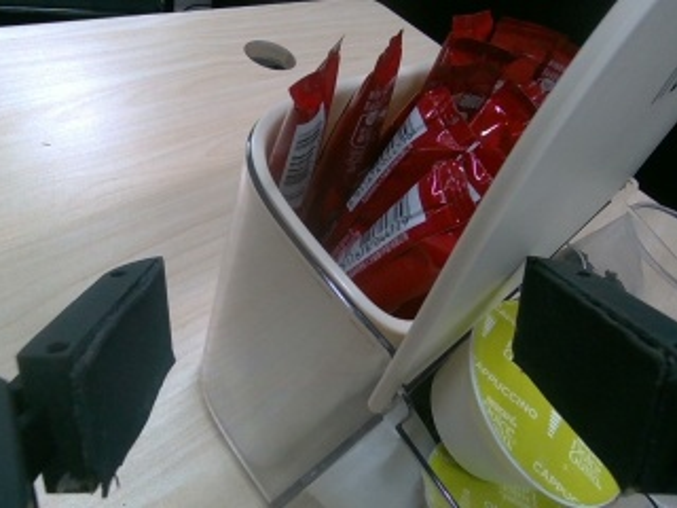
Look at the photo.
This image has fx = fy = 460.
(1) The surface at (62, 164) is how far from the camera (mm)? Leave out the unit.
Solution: 258
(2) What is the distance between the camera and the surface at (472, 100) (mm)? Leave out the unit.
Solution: 168
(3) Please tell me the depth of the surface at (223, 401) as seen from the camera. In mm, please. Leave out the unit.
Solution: 185
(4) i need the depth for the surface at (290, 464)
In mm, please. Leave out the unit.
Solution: 155
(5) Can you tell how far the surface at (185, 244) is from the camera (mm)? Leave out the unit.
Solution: 255
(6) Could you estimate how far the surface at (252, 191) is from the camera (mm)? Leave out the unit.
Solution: 111
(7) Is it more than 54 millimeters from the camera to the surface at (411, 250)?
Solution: yes
